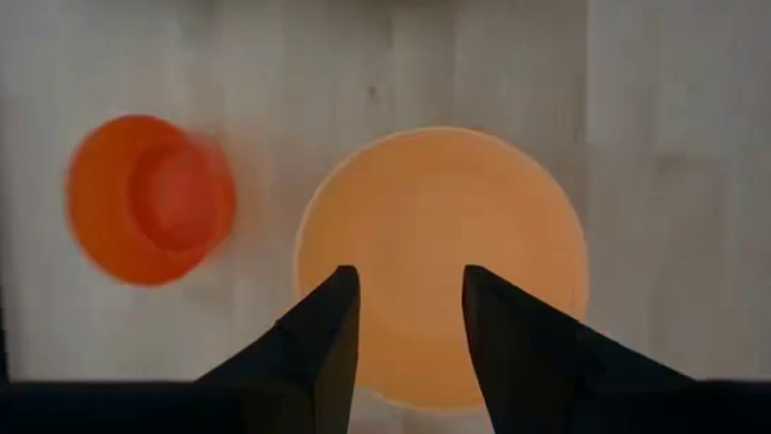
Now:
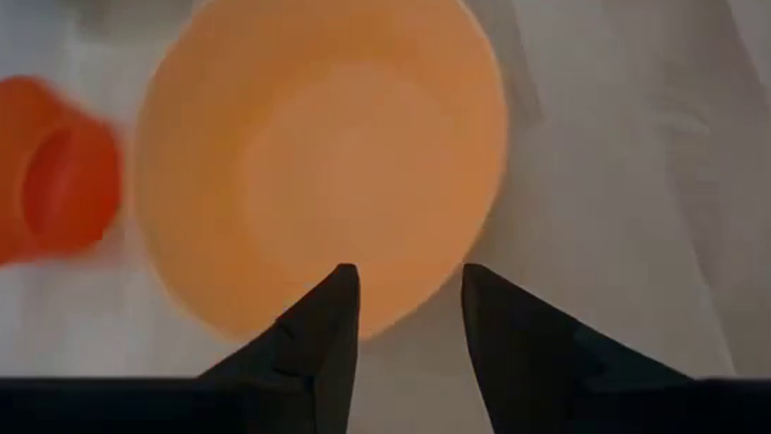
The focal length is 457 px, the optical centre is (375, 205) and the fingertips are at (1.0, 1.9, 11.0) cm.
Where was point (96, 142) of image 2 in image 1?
[210, 161]
